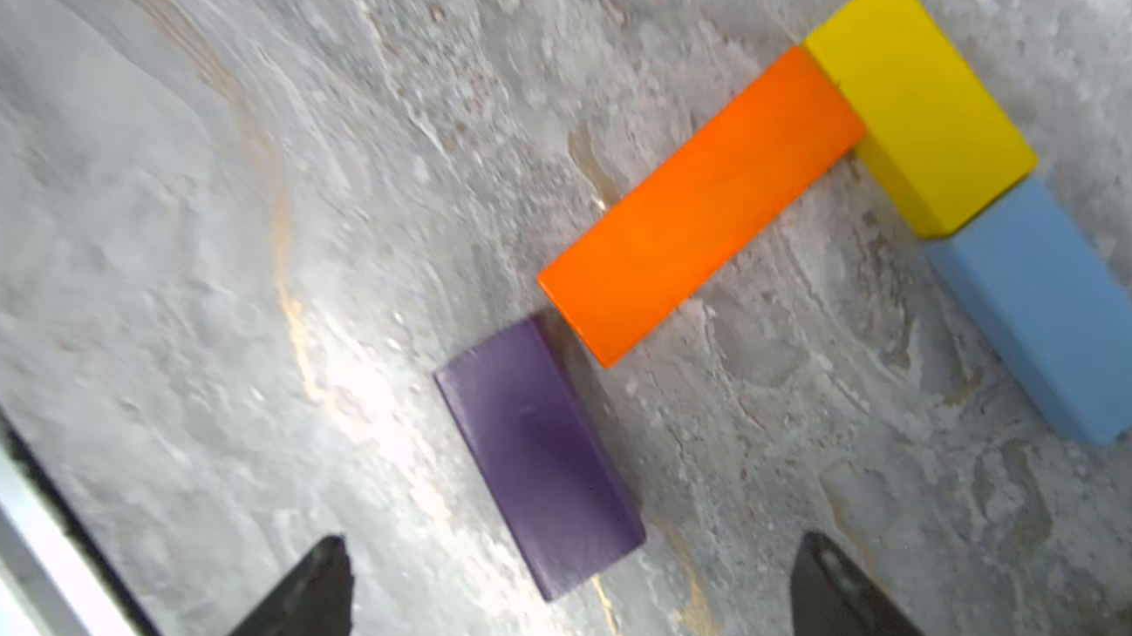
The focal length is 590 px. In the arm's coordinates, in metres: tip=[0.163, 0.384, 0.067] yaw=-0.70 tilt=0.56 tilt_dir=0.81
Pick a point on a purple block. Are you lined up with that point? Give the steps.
Purple block: at (536, 449)
Where the gripper would land: (573, 477)
Offset right in the image ≈ -0.009 m
Offset up in the image ≈ 0.006 m
Image right, in the arm's axes = (cos(yaw), sin(yaw)) = (cos(-0.70), sin(-0.70)) = (0.765, -0.644)
Image up, in the arm's axes = (-sin(yaw), cos(yaw)) = (0.644, 0.765)
Move = offset right × image right + offset up × image up = -0.009 × (0.765, -0.644) + 0.006 × (0.644, 0.765) = (-0.003, 0.010) m
Goal = tip + move = (0.163, 0.384) + (-0.003, 0.010) = (0.160, 0.394) m
Distance to move = √((-0.003)² + 0.010²) = 0.010 m
Lined up (within 0.02 m)? 0.010 < 0.02, so yes
